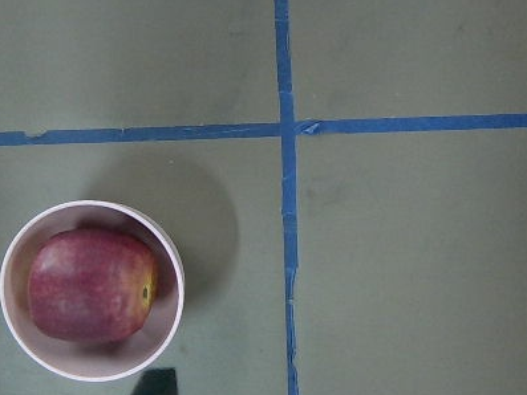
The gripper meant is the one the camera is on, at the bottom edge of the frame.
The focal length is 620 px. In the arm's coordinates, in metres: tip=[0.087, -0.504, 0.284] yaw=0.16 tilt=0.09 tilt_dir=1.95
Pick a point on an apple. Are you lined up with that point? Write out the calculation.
Apple: pixel (93, 276)
Going straight down, the gripper lands at: (344, 231)
Gap right in the picture ≈ -0.158 m
Gap up in the picture ≈ -0.018 m
Picture right, in the arm's axes = (cos(yaw), sin(yaw)) = (cos(0.16), sin(0.16)) = (0.987, 0.159)
Picture up, in the arm's axes = (-sin(yaw), cos(yaw)) = (-0.159, 0.987)
Move = gap right × picture right + gap up × picture up = -0.158 × (0.987, 0.159) + (-0.018) × (-0.159, 0.987) = (-0.153, -0.043) m
New position = tip + move = (0.087, -0.504) + (-0.153, -0.043) = (-0.066, -0.547) m
Length of the move = √((-0.153)² + (-0.043)²) = 0.159 m
Lined up (within 0.02 m)? 0.159 ≥ 0.02, so no
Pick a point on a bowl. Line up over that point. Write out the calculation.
Bowl: pixel (78, 361)
Going straight down, the gripper lands at: (344, 231)
Gap right in the picture ≈ -0.180 m
Gap up in the picture ≈ -0.080 m
Picture right, in the arm's axes = (cos(yaw), sin(yaw)) = (cos(0.16), sin(0.16)) = (0.987, 0.159)
Picture up, in the arm's axes = (-sin(yaw), cos(yaw)) = (-0.159, 0.987)
Move = gap right × picture right + gap up × picture up = -0.180 × (0.987, 0.159) + (-0.080) × (-0.159, 0.987) = (-0.165, -0.108) m
New position = tip + move = (0.087, -0.504) + (-0.165, -0.108) = (-0.078, -0.612) m
Length of the move = √((-0.165)² + (-0.108)²) = 0.197 m
Already lined up (within 0.02 m)? 0.197 ≥ 0.02, so no
